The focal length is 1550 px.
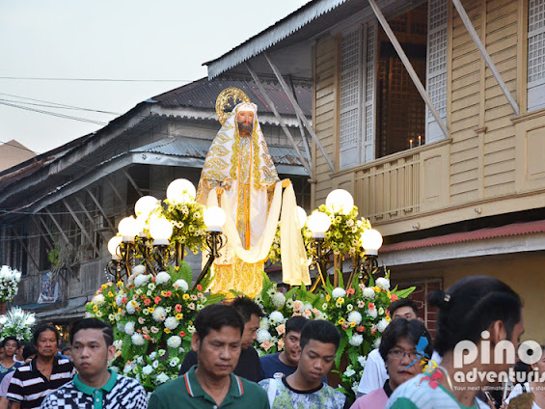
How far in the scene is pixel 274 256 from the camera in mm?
21335

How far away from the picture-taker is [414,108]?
28.1m

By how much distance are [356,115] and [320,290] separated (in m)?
11.1

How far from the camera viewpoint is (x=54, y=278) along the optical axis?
48623mm

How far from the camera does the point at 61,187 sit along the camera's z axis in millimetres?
39405

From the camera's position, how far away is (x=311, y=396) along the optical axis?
29.6ft

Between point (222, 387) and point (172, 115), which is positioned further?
point (172, 115)

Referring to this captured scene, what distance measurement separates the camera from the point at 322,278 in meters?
18.3

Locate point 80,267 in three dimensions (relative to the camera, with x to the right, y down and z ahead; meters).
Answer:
(-5.62, 1.85, 45.33)

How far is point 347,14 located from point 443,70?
3868mm

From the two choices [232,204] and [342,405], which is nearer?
[342,405]

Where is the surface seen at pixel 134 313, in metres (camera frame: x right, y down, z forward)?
(-1.41, 1.12, 15.85)

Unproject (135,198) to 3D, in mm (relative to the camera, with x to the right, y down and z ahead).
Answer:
(-3511, -161, 39655)

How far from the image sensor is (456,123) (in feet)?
73.8

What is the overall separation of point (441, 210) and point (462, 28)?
2.76 meters

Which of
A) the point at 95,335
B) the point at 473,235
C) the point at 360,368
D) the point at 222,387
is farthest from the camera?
the point at 473,235

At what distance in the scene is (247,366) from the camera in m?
11.4

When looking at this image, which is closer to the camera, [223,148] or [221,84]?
[223,148]

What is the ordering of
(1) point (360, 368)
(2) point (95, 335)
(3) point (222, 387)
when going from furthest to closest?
(1) point (360, 368) > (2) point (95, 335) > (3) point (222, 387)

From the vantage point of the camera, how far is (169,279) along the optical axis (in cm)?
1596

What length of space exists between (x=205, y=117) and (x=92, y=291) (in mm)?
8199

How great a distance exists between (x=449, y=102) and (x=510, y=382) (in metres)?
11.8

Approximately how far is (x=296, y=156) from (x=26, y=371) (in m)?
23.9
